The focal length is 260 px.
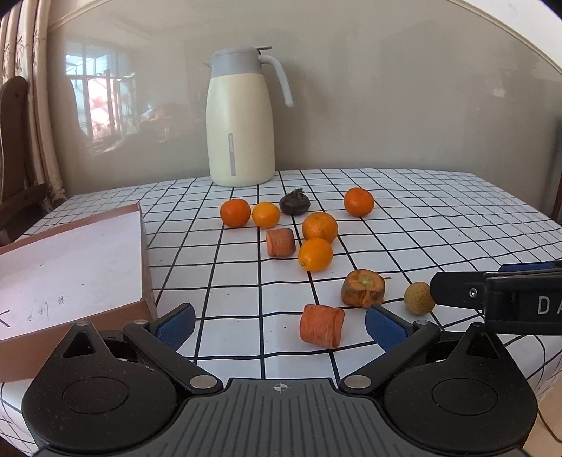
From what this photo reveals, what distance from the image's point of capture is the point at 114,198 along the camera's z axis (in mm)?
497

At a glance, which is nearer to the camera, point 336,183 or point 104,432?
point 104,432

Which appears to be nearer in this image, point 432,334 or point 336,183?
point 432,334

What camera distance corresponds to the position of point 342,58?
49.6cm

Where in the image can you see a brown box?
(142, 260)

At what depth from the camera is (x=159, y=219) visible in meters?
0.380

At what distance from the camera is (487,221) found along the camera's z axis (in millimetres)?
341

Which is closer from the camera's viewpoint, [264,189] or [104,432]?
[104,432]

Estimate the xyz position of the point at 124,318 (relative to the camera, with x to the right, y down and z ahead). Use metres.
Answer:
(-0.103, 0.049, 0.146)

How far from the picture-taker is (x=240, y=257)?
28.3 centimetres

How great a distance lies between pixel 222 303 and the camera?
0.716 feet

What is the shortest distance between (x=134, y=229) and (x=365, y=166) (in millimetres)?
545

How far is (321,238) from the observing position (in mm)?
253

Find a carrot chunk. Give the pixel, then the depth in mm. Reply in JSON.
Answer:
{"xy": [321, 326], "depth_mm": 165}

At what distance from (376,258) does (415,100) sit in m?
0.536

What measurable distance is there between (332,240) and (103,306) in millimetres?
251

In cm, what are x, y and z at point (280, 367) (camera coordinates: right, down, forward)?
(0.0, 8.3, 16.1)

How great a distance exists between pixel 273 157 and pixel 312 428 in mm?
515

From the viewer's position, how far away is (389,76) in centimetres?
51.8
